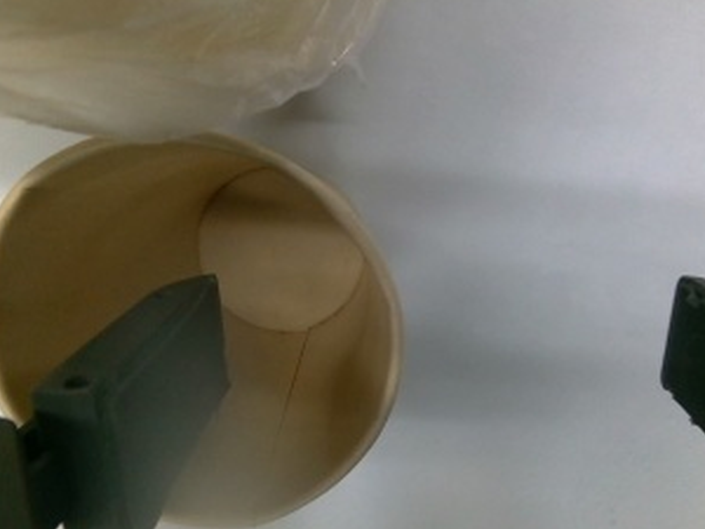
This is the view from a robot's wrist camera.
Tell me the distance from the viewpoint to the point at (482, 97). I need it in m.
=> roughly 0.152 m
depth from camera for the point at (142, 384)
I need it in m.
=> roughly 0.070 m
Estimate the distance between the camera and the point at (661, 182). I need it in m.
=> roughly 0.153 m
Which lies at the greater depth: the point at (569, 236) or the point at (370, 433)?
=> the point at (569, 236)
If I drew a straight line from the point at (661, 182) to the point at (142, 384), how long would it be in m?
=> roughly 0.156 m
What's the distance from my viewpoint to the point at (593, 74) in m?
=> roughly 0.148 m
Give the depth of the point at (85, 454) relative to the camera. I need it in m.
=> roughly 0.064 m
